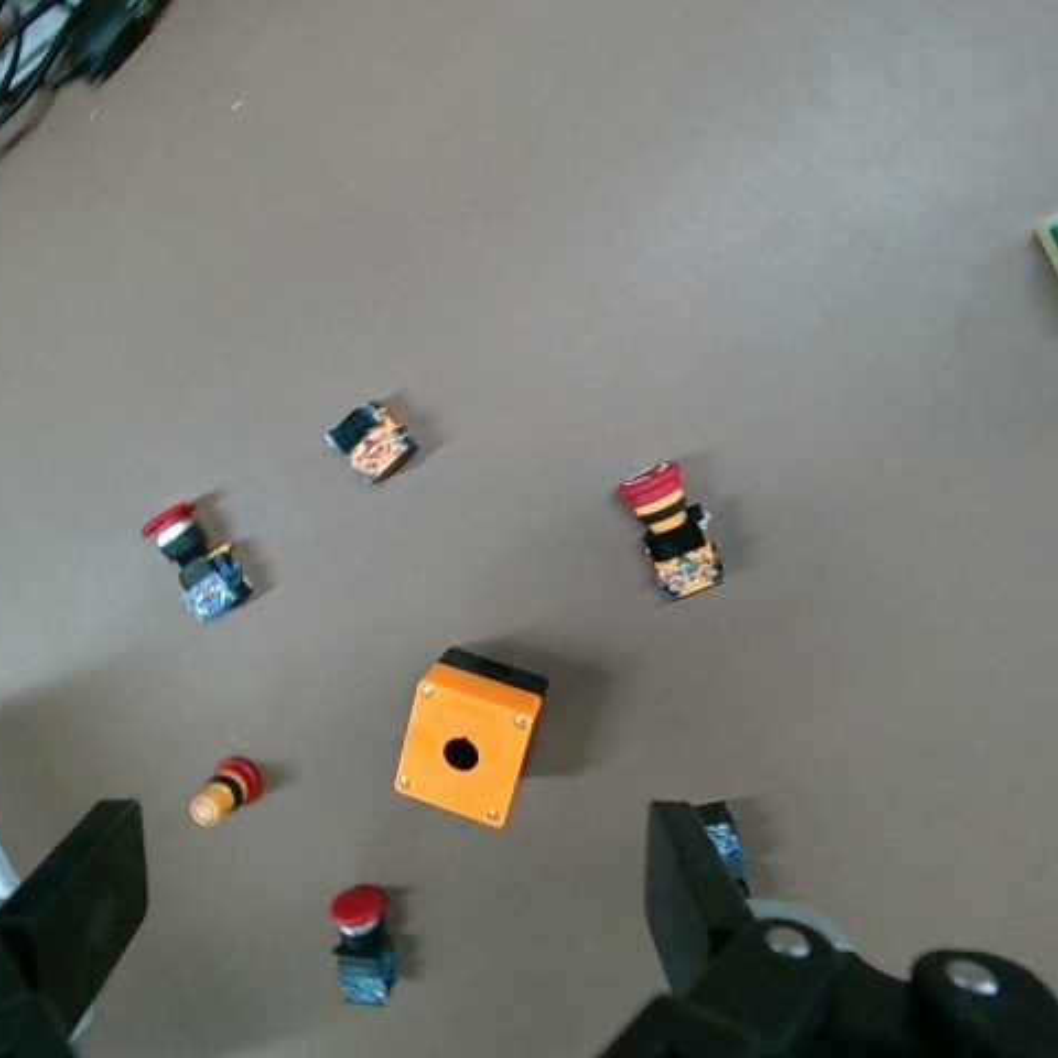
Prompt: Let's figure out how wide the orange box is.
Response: 0.075 meters

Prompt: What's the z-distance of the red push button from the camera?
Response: 0.605 meters

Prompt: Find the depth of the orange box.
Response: 0.506 meters

